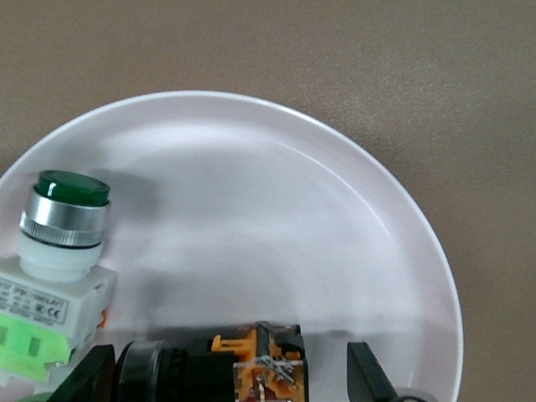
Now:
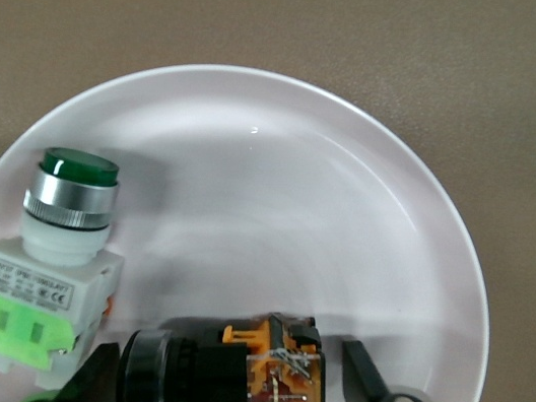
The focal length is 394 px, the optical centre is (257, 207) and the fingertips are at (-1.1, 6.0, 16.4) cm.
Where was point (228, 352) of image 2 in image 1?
[216, 361]
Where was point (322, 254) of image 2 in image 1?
[305, 264]
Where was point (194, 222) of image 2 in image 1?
[183, 237]
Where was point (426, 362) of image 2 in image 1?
[408, 365]
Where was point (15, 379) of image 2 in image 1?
[15, 391]
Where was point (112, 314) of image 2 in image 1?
[106, 326]
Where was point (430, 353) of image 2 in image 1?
[411, 356]
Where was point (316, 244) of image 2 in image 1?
[299, 254]
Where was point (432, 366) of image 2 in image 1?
[414, 369]
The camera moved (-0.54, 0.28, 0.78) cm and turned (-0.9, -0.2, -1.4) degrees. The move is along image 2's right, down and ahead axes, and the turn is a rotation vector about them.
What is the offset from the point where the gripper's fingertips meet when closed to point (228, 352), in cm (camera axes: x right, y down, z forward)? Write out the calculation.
In image 1: (216, 361)
Lens distortion: small
Corrected for the turn = (216, 361) rotated by (0.9, 0.2, 1.4) degrees = (214, 353)
Disparity in x = 214 - 228 = -14 px
Pixels from centre = 214 - 257 = -43 px
Depth = (focal length × move right - pixels from centre × move ahead) / disparity = (394 × (-0.54) - (-43) × 0.78) / (-14) = (-212.76 - (-33.54)) / (-14) = -179.22 / (-14) = 12.8 cm
Right of the camera = (x - centre x) × depth / focal length = (228 - 257) × 12.8 / 394 = -0.9 cm
Down from the camera = (y - centre y) × depth / focal length = (352 - 207) × 12.8 / 394 = 4.7 cm
Offset = (right, down, depth) - fingertips = (-0.9, 4.7, 12.8) - (-1.1, 6.0, 16.4) = (0.2, -1.3, -3.6) cm
Would closing now pinch that exact spot? maybe
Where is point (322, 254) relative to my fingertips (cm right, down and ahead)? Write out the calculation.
In image 1: (305, 264)
Lens distortion: small
Corrected for the turn = (305, 264) rotated by (0.9, 0.2, 1.4) degrees = (305, 259)
Disparity in x = 305 - 322 = -17 px
Pixels from centre = 305 - 257 = 48 px
Depth = (focal length × move right - pixels from centre × move ahead) / disparity = (394 × (-0.54) - 48 × 0.78) / (-17) = (-212.76 - 37.44) / (-17) = -250.2 / (-17) = 14.7 cm
Right of the camera = (x - centre x) × depth / focal length = (322 - 257) × 14.7 / 394 = 2.4 cm
Down from the camera = (y - centre y) × depth / focal length = (254 - 207) × 14.7 / 394 = 1.8 cm
Offset = (right, down, depth) - fingertips = (2.4, 1.8, 14.7) - (-1.1, 6.0, 16.4) = (3.5, -4.2, -1.7) cm
Would closing now pinch that exact spot? no
